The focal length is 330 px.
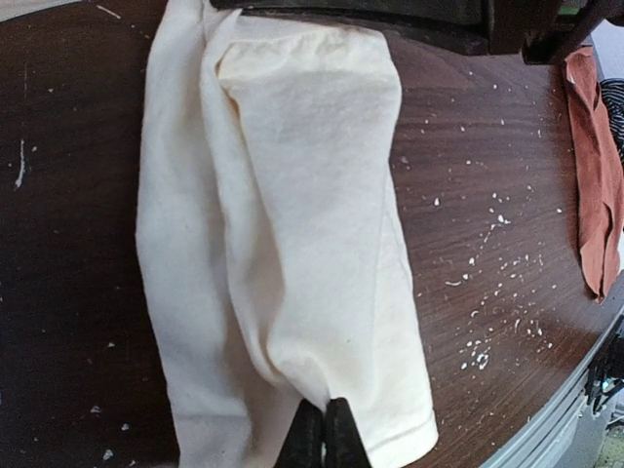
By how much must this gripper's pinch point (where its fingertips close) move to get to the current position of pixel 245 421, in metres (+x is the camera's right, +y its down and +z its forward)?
(-0.029, 0.014, 0.014)

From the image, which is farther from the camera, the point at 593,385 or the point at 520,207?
the point at 593,385

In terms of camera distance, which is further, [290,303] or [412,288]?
[412,288]

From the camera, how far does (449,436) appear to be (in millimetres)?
168

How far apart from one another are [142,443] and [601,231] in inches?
18.10

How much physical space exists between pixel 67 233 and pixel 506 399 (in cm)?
27.3

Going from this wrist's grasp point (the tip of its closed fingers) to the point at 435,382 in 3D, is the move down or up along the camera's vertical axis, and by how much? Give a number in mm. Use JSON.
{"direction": "down", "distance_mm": 22}

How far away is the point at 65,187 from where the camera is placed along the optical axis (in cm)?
8.2

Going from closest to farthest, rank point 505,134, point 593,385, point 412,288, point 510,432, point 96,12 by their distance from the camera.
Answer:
point 96,12
point 412,288
point 505,134
point 510,432
point 593,385

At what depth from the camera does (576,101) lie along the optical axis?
0.780 ft

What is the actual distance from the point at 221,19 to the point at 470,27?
7.7 cm

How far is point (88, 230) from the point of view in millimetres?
86

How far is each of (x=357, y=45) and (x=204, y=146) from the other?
66mm

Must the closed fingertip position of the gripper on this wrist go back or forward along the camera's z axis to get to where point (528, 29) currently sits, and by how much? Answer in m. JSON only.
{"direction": "back", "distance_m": 0.043}

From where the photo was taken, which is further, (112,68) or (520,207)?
(520,207)

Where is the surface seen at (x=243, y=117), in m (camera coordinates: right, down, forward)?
(-0.024, -0.039, 0.094)

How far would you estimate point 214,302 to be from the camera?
0.100 m

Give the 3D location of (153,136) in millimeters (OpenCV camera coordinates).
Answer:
(-53, -34, 90)

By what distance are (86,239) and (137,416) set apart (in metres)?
0.064

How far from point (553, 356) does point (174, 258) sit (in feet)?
1.015

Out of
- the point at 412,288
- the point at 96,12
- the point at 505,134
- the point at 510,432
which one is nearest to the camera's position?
the point at 96,12

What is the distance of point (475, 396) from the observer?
177mm

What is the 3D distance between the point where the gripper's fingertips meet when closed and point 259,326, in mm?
34

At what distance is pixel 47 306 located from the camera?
3.12 inches

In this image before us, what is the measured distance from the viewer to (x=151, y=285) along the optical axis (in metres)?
0.094

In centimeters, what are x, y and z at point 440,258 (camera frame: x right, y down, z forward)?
(5.9, 0.8, 15.6)

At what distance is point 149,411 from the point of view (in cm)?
9.5
